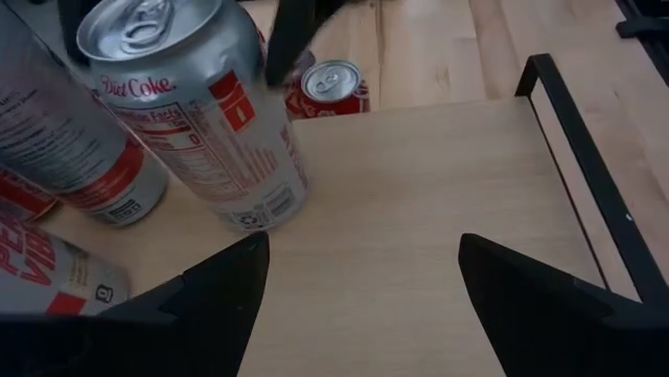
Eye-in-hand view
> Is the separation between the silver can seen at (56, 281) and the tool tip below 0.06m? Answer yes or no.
no
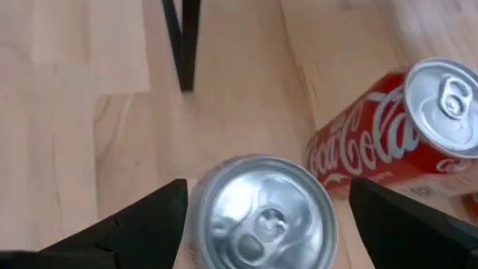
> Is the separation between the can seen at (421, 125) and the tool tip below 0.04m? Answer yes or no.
no
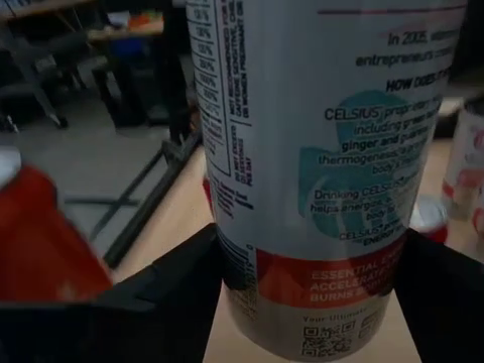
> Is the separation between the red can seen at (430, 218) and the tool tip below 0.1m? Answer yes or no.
no
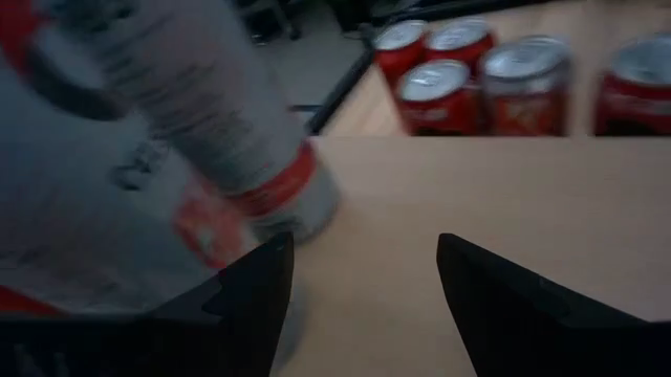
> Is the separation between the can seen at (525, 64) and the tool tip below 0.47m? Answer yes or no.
yes
